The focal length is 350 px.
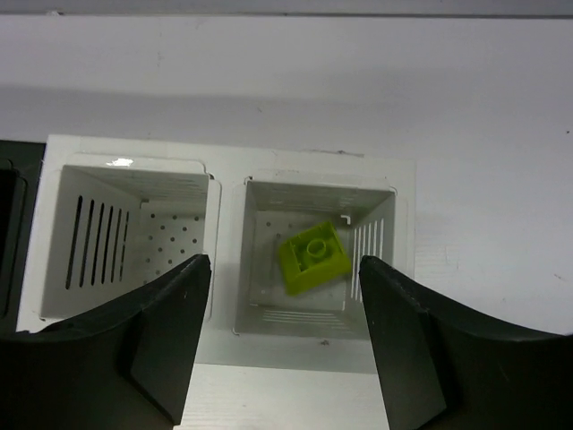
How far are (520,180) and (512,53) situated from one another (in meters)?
0.122

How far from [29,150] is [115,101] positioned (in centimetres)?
15.4

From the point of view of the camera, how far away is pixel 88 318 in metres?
0.082

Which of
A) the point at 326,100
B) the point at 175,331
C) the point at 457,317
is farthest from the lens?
the point at 326,100

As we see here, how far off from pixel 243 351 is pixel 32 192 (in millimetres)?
129

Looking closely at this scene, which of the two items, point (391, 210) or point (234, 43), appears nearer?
point (391, 210)

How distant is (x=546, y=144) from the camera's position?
317 mm

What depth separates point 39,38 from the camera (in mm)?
316

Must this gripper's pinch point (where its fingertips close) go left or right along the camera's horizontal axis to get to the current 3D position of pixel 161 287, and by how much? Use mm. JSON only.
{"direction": "left", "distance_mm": 37}

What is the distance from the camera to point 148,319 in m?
0.087

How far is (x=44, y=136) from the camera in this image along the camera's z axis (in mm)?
304

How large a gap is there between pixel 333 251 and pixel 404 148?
13.4cm

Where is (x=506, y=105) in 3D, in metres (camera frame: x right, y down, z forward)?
(0.205, -0.099, 0.320)

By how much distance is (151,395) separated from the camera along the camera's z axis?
0.292 ft

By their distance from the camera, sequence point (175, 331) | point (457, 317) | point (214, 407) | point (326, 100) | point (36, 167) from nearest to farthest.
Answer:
point (457, 317)
point (175, 331)
point (36, 167)
point (214, 407)
point (326, 100)

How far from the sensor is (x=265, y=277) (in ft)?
0.914

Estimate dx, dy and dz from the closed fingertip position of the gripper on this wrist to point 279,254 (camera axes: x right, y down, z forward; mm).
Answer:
(-3, 11, 121)

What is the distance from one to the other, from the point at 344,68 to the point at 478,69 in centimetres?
12.6

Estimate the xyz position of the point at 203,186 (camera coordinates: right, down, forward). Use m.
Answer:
(-0.046, -0.015, 0.205)

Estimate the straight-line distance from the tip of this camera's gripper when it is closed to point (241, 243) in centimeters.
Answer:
3.0

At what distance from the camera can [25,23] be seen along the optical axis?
31.8 centimetres

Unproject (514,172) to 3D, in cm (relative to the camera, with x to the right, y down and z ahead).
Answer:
(20.7, -3.7, 31.3)

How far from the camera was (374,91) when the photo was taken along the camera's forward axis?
12.52 inches

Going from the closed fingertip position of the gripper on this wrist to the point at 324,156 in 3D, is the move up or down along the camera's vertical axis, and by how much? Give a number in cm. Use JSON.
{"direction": "up", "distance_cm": 5.0}

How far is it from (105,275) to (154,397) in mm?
156

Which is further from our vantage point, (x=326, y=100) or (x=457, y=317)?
(x=326, y=100)
